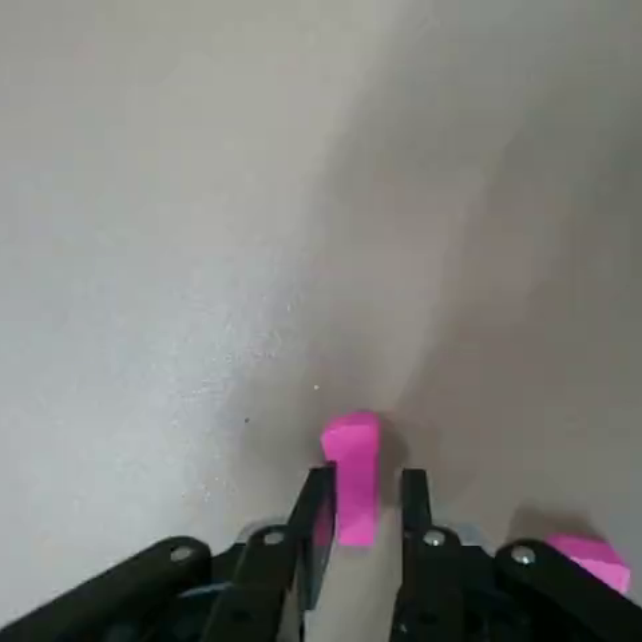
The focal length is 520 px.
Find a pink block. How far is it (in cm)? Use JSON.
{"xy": [351, 435], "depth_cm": 15.2}
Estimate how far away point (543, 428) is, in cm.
15.9
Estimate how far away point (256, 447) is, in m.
0.16
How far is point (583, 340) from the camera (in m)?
0.16
